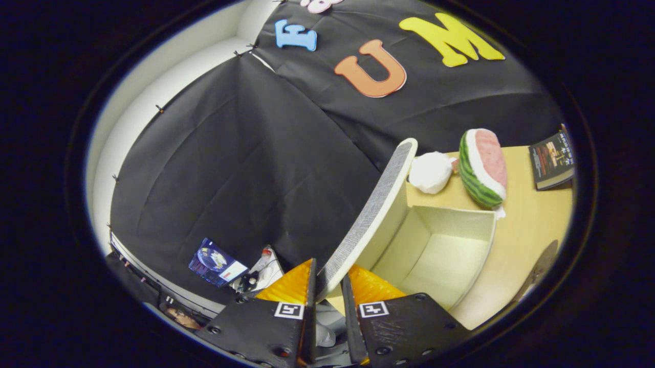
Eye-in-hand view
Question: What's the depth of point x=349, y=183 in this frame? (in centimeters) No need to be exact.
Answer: 105 centimeters

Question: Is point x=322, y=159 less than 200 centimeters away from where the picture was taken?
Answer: Yep

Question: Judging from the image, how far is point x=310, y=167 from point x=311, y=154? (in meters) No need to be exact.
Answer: 0.09 meters

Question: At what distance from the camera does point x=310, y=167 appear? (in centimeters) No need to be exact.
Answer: 97 centimeters

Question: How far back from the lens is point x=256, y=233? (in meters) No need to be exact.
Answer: 0.94 meters

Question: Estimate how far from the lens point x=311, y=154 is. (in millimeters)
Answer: 956 millimeters

